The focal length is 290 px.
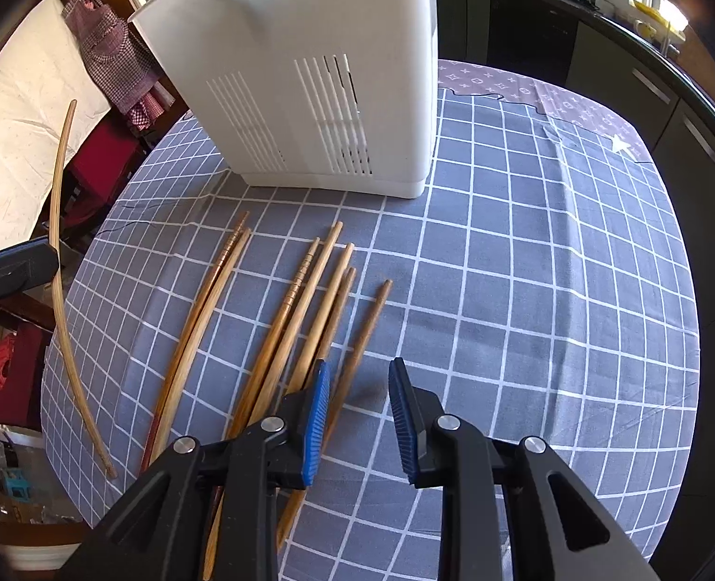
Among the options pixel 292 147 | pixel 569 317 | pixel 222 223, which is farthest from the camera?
pixel 222 223

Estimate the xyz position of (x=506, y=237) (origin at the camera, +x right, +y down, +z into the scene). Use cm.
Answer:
(8.6, -3.1, 15.0)

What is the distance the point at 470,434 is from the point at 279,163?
17.3cm

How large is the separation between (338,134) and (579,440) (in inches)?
7.88

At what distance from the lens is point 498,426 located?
0.114 meters

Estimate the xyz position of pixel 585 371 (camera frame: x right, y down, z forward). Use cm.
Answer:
(12.1, 4.1, 11.3)

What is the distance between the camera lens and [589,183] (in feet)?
0.513

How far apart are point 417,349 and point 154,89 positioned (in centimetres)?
135.3

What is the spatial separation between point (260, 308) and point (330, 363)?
0.172 feet

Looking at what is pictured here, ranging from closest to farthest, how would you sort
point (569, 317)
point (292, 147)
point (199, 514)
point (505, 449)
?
point (199, 514) < point (505, 449) < point (569, 317) < point (292, 147)

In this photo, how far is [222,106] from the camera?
0.123m

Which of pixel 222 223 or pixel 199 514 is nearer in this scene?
pixel 199 514

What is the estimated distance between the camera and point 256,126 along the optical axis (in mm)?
136

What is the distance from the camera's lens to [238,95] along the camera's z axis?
0.115 meters

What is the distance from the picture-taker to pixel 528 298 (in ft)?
0.441

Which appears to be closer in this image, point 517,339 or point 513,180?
point 517,339

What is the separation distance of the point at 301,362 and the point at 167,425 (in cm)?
10.0

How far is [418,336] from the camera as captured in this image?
137 millimetres

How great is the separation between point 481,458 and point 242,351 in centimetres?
13.0

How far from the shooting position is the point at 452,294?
14.3cm

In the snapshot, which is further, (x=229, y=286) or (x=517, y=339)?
(x=229, y=286)

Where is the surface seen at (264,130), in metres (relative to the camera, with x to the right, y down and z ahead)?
(-0.052, -0.090, 0.139)

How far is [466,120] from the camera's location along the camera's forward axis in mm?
196
